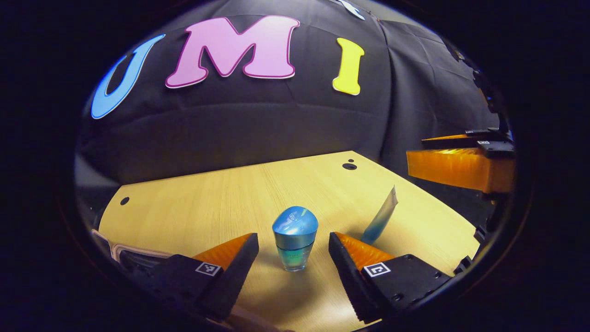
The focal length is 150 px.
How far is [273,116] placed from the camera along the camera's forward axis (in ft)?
1.353

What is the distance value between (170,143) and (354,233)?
545 mm

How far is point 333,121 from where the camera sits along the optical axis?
0.506m

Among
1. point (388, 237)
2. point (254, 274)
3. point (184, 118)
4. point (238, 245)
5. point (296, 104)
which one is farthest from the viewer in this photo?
point (296, 104)

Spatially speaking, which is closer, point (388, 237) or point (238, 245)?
point (238, 245)

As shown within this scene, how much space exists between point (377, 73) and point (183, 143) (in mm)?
801

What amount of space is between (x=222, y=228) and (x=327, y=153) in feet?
1.671

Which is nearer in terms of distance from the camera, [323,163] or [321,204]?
[321,204]

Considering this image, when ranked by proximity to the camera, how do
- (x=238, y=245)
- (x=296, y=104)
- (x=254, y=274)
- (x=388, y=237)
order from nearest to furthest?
(x=238, y=245) → (x=254, y=274) → (x=388, y=237) → (x=296, y=104)

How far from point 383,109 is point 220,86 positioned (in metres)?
0.679

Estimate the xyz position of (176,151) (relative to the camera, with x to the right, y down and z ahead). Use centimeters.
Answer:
(-35.7, -6.1, 34.3)

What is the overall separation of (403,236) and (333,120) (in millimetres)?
471

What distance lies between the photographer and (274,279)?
0.164m

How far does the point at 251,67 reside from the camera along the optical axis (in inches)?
11.32

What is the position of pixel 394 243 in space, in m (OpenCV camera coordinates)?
(0.205, 0.173, 0.213)

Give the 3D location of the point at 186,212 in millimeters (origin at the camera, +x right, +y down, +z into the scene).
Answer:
(-262, 120, 275)

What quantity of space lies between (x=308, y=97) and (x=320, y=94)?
4.6 centimetres

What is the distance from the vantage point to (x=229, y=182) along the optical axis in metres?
0.411

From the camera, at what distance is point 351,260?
8.2 cm

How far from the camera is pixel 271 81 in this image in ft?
1.115

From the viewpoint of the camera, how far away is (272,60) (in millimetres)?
292

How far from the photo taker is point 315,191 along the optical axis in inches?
15.64

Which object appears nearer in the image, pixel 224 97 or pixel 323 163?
pixel 224 97
